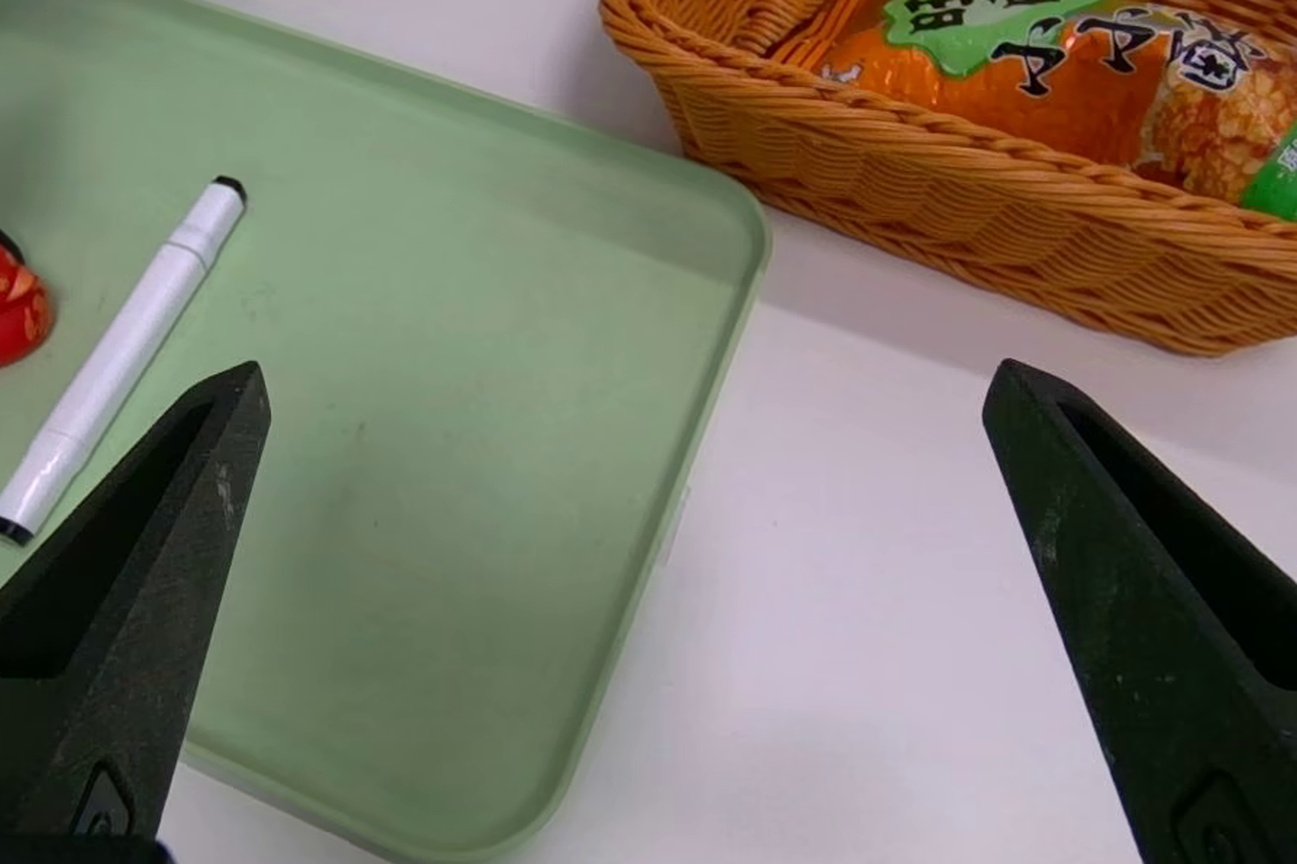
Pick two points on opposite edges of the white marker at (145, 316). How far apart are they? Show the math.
True size ≈ 15.0 cm
Endpoints: (3, 538), (233, 180)
Size in pixels = √((233 - 3)² + (538 - 180)²) = 426 px
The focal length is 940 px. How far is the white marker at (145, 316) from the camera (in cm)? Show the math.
Depth = focal length × true size / size in pixels = 940 × 15.0 / 426 = 33.1 cm
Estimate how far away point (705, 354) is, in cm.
34.2
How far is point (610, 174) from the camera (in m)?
0.38
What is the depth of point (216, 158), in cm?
37.6
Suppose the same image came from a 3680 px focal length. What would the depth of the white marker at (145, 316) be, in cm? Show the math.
Depth = focal length × true size / size in pixels = 3680 × 15.0 / 426 = 129.6 cm
